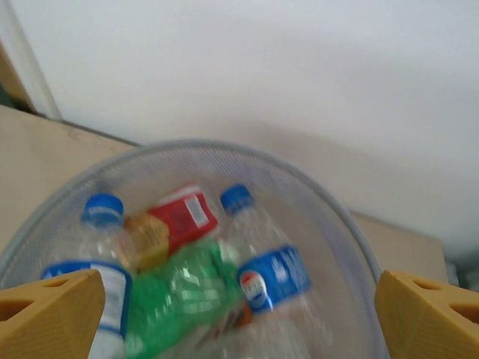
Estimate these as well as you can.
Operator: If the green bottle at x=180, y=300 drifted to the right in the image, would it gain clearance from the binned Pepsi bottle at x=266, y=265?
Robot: No.
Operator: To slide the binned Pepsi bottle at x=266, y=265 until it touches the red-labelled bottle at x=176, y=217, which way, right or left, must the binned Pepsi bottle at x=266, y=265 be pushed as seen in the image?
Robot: Left.
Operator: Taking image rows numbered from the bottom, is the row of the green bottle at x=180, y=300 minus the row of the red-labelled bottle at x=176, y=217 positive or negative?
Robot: Negative.
